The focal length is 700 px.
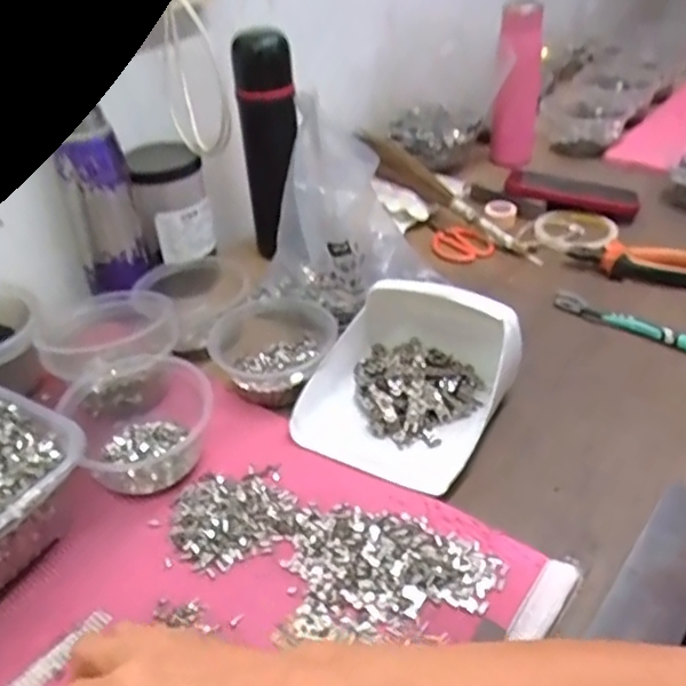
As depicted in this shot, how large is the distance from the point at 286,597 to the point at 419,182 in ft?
1.919

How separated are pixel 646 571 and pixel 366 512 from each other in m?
0.193

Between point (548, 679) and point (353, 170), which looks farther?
point (353, 170)

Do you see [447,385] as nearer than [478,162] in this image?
Yes

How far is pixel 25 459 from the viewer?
48.2 cm

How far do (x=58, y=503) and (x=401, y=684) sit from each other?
0.310 metres

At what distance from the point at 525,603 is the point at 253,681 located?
197mm

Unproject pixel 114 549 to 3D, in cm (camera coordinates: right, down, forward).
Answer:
(-16.4, 14.8, 50.0)

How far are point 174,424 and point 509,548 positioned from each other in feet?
0.924

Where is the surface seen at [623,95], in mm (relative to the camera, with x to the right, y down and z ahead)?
(455, -401, 1131)

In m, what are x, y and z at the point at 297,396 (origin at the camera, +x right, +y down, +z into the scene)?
(-0.039, 0.046, 0.601)

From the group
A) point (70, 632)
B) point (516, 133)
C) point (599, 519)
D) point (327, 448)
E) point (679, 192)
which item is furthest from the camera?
point (516, 133)

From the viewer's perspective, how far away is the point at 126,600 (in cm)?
46.8

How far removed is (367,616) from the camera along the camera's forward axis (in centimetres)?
44.5

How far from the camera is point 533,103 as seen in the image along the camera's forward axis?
3.312 feet

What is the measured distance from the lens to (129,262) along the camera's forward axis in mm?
713

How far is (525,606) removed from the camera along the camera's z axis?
44.4cm

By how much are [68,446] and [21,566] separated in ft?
0.275

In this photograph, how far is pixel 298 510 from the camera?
0.515 meters

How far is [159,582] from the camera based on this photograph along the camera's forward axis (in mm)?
476

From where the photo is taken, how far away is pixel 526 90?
0.983 metres

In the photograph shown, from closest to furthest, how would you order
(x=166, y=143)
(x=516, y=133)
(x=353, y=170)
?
(x=353, y=170)
(x=166, y=143)
(x=516, y=133)
